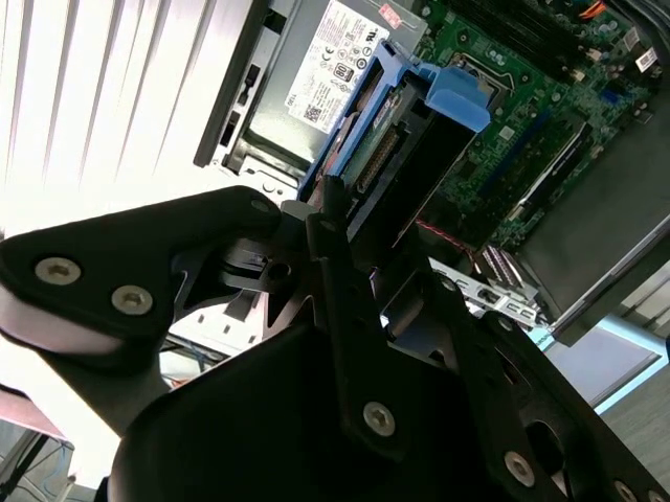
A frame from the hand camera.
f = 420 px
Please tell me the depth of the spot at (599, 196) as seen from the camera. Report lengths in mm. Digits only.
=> 411
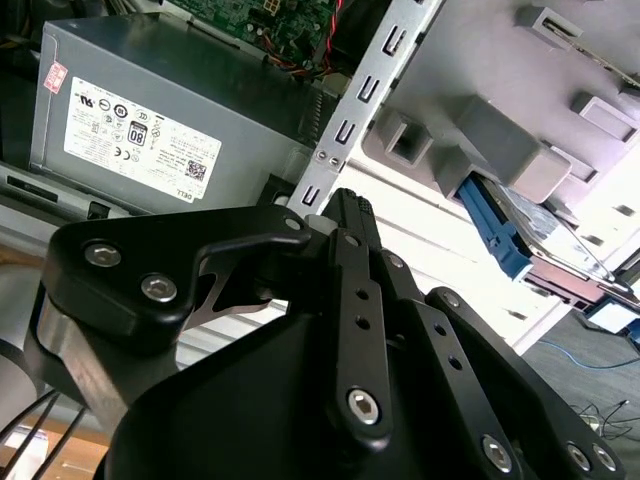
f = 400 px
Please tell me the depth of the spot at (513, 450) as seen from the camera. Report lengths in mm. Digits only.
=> 68
